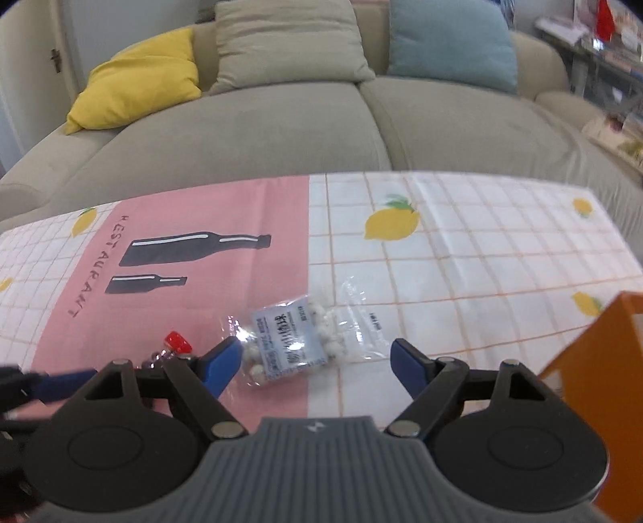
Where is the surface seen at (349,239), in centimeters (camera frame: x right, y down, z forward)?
(3.2, -3.1, 28.8)

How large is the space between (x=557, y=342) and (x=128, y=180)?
620 millimetres

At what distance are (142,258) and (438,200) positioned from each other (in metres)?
0.341

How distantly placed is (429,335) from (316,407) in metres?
0.099

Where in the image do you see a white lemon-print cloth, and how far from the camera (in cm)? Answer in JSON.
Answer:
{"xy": [482, 258], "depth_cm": 26.3}

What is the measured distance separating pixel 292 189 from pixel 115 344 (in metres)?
0.260

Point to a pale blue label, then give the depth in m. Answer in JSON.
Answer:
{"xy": [299, 342], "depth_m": 0.197}

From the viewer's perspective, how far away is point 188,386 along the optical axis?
74 millimetres

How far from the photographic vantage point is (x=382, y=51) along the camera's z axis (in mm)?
752

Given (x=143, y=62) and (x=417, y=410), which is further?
(x=143, y=62)

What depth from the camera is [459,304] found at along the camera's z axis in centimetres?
22.9

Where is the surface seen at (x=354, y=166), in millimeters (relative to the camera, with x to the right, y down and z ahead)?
(53, -148, 407)

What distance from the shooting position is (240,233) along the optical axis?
303 mm

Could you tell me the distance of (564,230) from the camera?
28.7 centimetres

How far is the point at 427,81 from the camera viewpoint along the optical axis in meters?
0.684

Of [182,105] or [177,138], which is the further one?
[182,105]

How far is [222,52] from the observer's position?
68.3 centimetres

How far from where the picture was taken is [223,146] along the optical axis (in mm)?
456

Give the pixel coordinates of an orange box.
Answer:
[603,382]

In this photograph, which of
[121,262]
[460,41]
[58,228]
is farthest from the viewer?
[460,41]
